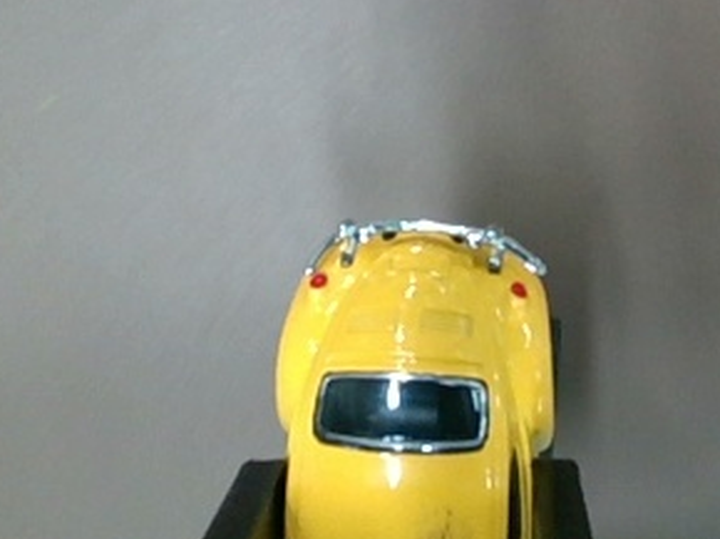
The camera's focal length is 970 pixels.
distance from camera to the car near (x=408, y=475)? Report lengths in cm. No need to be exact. 15
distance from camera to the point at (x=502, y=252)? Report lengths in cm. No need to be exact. 16
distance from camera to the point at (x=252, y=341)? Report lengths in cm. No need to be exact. 29
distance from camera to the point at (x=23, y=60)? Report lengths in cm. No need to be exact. 28
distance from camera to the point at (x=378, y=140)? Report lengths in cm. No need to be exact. 27
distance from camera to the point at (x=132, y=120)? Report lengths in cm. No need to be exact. 28
